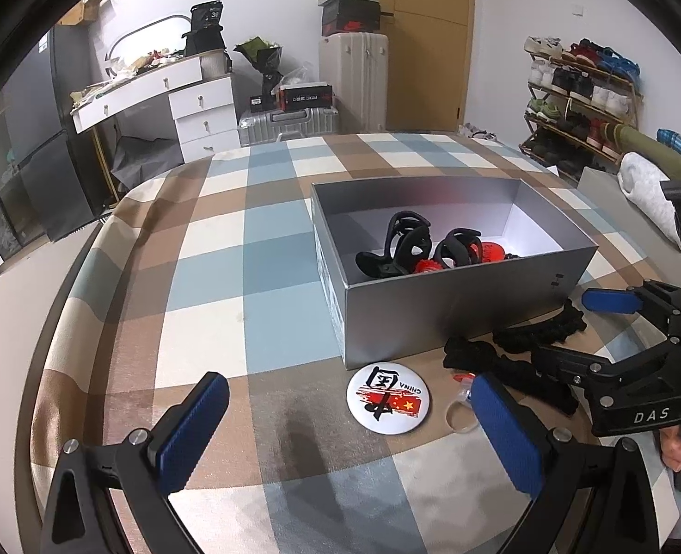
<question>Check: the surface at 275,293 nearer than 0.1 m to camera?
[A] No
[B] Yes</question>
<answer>[A]</answer>
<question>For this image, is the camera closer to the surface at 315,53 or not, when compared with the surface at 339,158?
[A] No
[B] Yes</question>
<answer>[A]</answer>
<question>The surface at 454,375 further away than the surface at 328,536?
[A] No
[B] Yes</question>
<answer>[B]</answer>
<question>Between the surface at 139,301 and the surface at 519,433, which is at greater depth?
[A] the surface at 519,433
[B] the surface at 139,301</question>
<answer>[B]</answer>
